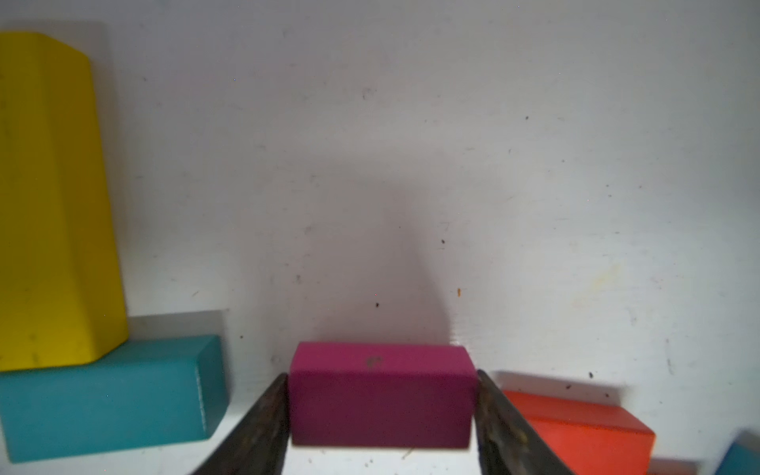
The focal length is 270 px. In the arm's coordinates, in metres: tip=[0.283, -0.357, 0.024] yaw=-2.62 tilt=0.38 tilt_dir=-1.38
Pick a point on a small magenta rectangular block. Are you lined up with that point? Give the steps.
Small magenta rectangular block: pixel (380, 412)
Spot straight below the gripper: (378, 383)
Offset right in the picture: about -0.001 m
Offset up in the picture: about 0.000 m
Picture right, in the arm's axes = (cos(yaw), sin(yaw)) = (cos(-2.62), sin(-2.62)) = (-0.867, -0.498)
Picture up, in the arm's axes = (-sin(yaw), cos(yaw)) = (0.498, -0.867)
Move = offset right * picture right + offset up * picture up = -0.001 * (-0.867, -0.498) + 0.000 * (0.498, -0.867) = (0.001, 0.000) m
New position = tip + move = (0.283, -0.357) + (0.001, 0.000) = (0.284, -0.357) m
Distance to move = sqrt(0.001^2 + 0.000^2) = 0.001 m
Lined up (within 0.02 m)? 0.001 < 0.02, so yes
